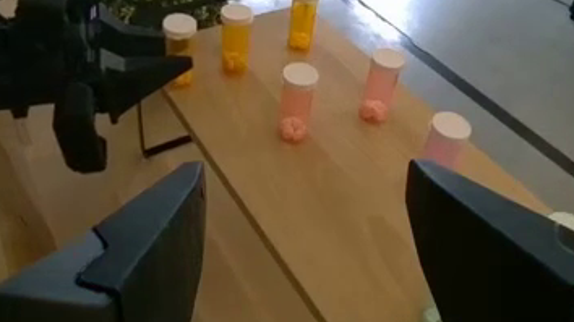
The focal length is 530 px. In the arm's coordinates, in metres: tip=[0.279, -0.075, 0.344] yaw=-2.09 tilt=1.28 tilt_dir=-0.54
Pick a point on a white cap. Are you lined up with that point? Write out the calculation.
White cap: pixel (180, 25)
Going straight down, the gripper lands: below the picture
Gap right in the picture ≈ -0.075 m
Gap up in the picture ≈ 0.326 m
Picture right, in the arm's axes = (cos(yaw), sin(yaw)) = (cos(-2.09), sin(-2.09)) = (-0.496, -0.868)
Picture up, in the arm's axes = (-sin(yaw), cos(yaw)) = (0.868, -0.496)
Move = gap right · picture right + gap up · picture up = -0.075 · (-0.496, -0.868) + 0.326 · (0.868, -0.496) = (0.320, -0.097) m
Goal = tip + move = (0.279, -0.075) + (0.320, -0.097) = (0.599, -0.172) m
Length of the move = √(0.320² + (-0.097)²) = 0.334 m
Lined up (within 0.02 m)? 0.334 ≥ 0.02, so no
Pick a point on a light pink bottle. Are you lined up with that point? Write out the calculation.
Light pink bottle: pixel (451, 128)
Going straight down, the gripper lands: below the picture
Gap right in the picture ≈ 0.124 m
Gap up in the picture ≈ 0.191 m
Picture right, in the arm's axes = (cos(yaw), sin(yaw)) = (cos(-2.09), sin(-2.09)) = (-0.496, -0.868)
Picture up, in the arm's axes = (-sin(yaw), cos(yaw)) = (0.868, -0.496)
Move = gap right · picture right + gap up · picture up = 0.124 · (-0.496, -0.868) + 0.191 · (0.868, -0.496) = (0.104, -0.202) m
Goal = tip + move = (0.279, -0.075) + (0.104, -0.202) = (0.383, -0.277) m
Length of the move = √(0.104² + (-0.202)²) = 0.227 m
Lined up (within 0.02 m)? 0.227 ≥ 0.02, so no
